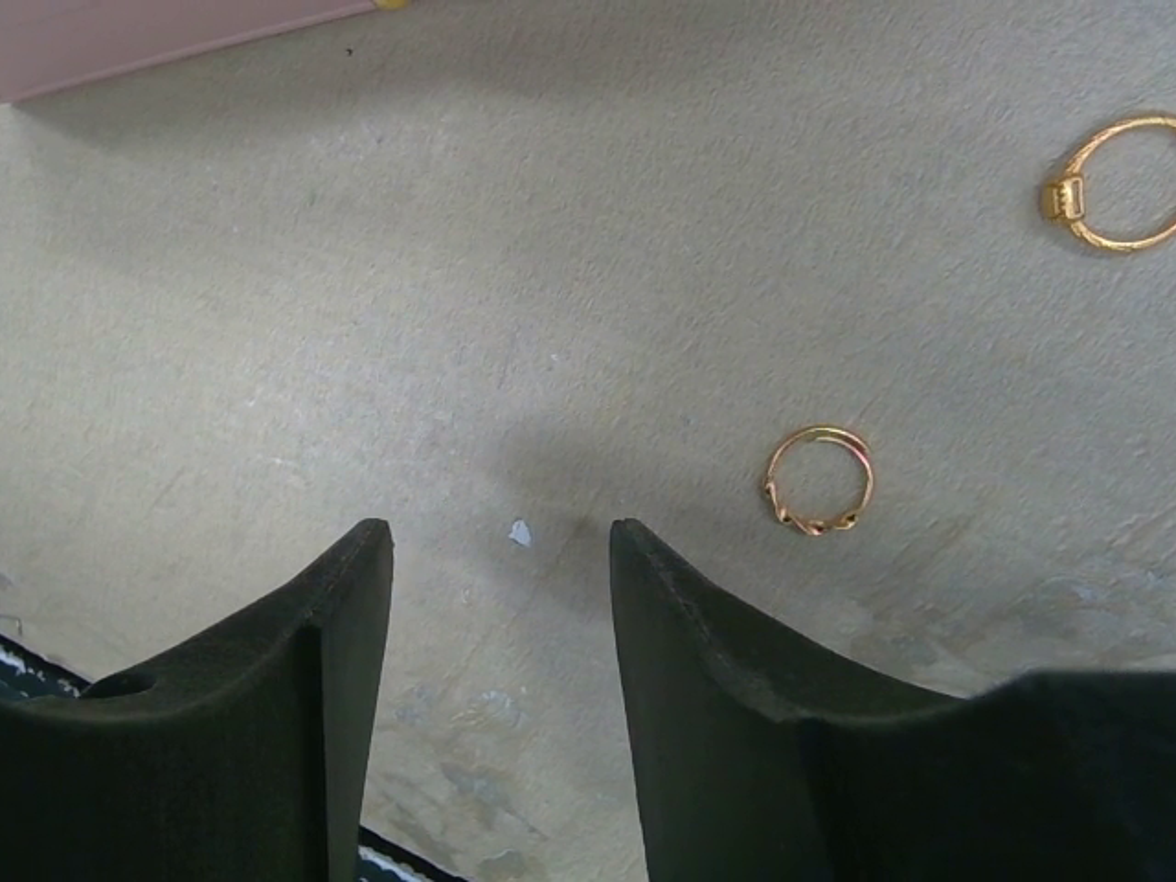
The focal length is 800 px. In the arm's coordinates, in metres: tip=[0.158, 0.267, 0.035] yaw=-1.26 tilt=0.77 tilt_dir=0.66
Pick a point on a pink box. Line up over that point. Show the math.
Pink box: at (2, 50)
Going straight down, the gripper lands at: (539, 500)
Error right in the image ≈ -0.102 m
Error up in the image ≈ 0.092 m
Image right, in the arm's axes = (cos(yaw), sin(yaw)) = (cos(-1.26), sin(-1.26)) = (0.306, -0.952)
Image up, in the arm's axes = (-sin(yaw), cos(yaw)) = (0.952, 0.306)
Move = error right * image right + error up * image up = -0.102 * (0.306, -0.952) + 0.092 * (0.952, 0.306) = (0.056, 0.125) m
New position = tip + move = (0.158, 0.267) + (0.056, 0.125) = (0.214, 0.392) m
Length of the move = sqrt(0.056^2 + 0.125^2) = 0.137 m
Lined up before moving (within 0.02 m)? 0.137 >= 0.02, so no
